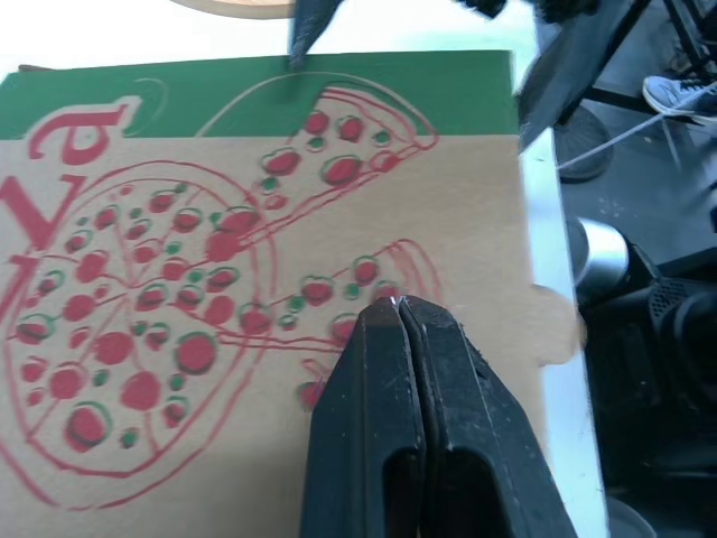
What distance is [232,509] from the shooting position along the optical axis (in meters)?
0.090

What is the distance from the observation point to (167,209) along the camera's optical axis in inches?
5.13

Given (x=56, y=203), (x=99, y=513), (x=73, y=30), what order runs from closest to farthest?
(x=99, y=513), (x=56, y=203), (x=73, y=30)

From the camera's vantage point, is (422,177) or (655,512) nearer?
(422,177)

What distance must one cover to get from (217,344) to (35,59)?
0.274 m

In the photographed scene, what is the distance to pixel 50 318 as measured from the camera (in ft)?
0.426

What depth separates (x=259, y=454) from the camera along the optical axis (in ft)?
0.308

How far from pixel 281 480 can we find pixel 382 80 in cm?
11.7

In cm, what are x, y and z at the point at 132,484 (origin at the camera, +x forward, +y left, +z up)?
(9.7, 5.1, -4.8)

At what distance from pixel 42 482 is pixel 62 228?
7.0 cm

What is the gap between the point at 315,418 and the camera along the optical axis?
0.064 meters

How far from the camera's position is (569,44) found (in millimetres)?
131

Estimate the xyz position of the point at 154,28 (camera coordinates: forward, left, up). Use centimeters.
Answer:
(30.1, 14.3, 16.5)

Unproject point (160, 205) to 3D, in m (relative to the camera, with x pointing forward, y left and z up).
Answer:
(0.131, 0.060, 0.019)

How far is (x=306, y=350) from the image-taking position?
104 mm

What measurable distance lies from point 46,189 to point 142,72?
0.197ft

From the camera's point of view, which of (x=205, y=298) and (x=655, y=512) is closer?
(x=205, y=298)

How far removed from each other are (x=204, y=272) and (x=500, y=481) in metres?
0.090

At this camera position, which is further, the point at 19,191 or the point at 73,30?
the point at 73,30

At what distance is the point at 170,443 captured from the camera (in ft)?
0.323

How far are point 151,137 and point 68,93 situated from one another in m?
0.043

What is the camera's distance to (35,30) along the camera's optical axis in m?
0.282

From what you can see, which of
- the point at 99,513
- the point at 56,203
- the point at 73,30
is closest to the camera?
the point at 99,513
